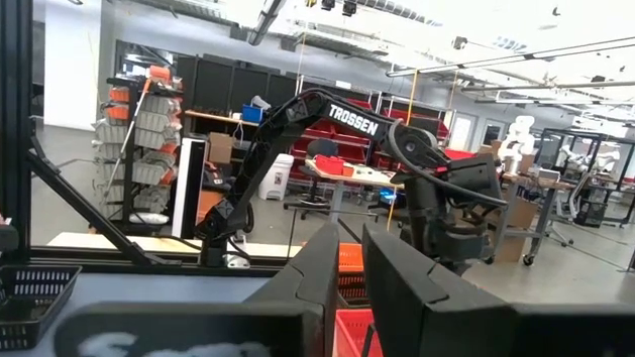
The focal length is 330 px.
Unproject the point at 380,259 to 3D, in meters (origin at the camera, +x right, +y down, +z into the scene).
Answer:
(0.016, 0.021, 0.083)

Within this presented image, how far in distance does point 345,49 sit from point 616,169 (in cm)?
421.3

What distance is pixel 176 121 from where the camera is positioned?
8.590 ft

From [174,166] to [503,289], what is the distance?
286.9 cm

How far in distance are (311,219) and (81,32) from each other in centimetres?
393.1

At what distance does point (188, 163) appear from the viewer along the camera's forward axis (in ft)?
7.060

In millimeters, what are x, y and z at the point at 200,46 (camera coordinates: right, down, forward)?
(-1628, -1830, 4510)

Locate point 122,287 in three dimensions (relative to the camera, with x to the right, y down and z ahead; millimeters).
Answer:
(-359, 202, 596)

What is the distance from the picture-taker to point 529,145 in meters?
2.973

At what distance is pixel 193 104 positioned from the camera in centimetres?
360.3

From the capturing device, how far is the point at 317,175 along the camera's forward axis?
2.610 m

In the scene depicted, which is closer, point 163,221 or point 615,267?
point 163,221

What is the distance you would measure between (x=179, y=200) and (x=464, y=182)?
2.107 meters

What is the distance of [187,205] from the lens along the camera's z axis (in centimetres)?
221.0

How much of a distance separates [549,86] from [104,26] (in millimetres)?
6235

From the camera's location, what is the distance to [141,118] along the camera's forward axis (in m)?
2.205

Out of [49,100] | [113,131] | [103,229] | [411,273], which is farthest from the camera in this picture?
[49,100]

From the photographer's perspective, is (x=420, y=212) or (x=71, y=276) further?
(x=71, y=276)

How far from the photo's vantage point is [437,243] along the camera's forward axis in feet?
1.496

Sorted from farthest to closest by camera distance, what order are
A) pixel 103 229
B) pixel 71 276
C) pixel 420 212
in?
pixel 103 229
pixel 71 276
pixel 420 212

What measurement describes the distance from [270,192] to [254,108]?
94.4 cm

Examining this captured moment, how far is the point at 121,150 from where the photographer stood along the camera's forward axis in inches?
86.26

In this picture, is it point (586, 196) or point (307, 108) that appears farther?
point (586, 196)
